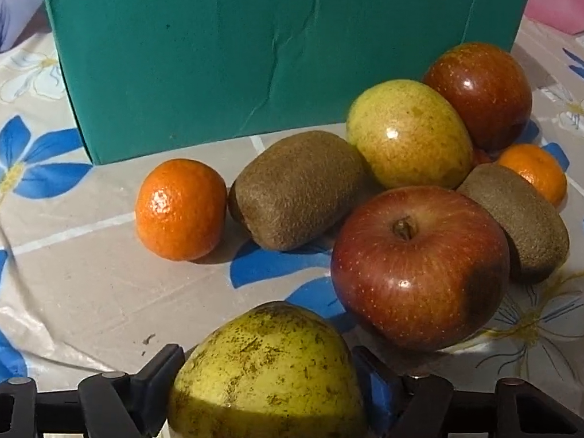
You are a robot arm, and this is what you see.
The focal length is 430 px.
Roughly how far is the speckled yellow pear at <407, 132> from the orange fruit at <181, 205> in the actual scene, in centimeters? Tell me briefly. Approximately 10.7 centimetres.
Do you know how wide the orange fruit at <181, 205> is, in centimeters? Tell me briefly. 3.7 centimetres wide.
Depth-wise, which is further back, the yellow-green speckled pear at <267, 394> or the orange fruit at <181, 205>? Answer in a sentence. The more distant is the orange fruit.
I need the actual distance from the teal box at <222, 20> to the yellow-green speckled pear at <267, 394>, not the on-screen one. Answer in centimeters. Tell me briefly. Best guess: 16.5 centimetres.
